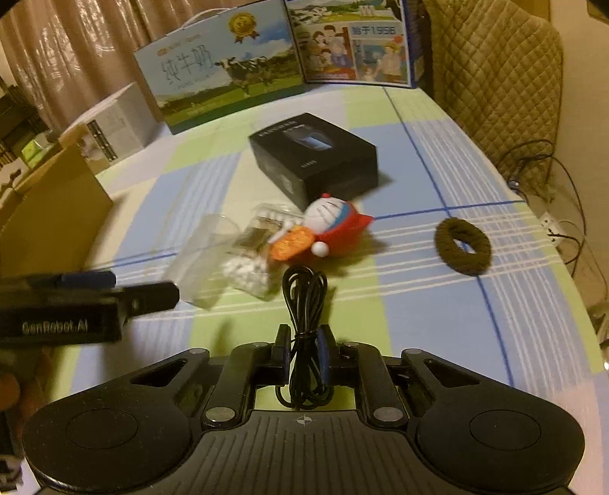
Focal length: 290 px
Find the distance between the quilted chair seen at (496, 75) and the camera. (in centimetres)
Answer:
43.9 cm
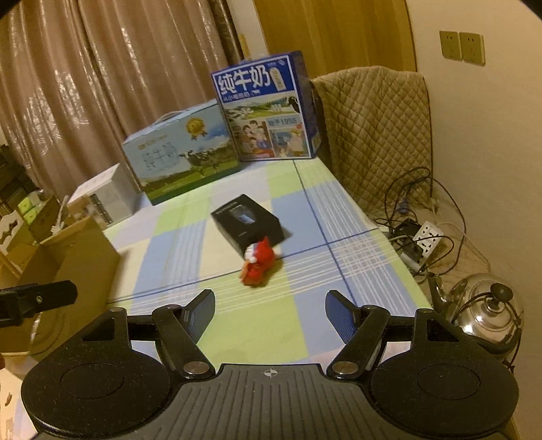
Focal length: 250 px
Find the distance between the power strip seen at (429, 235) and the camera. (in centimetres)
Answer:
64.2 cm
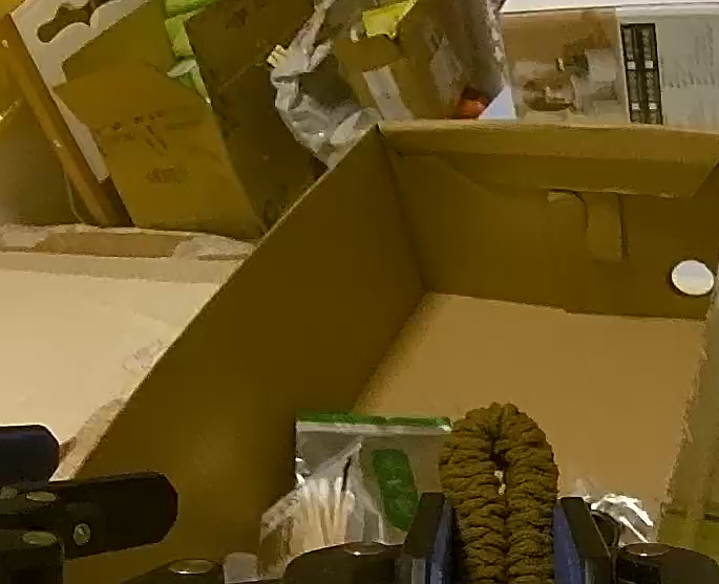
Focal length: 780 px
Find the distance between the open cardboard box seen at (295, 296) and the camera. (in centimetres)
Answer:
40.3 cm
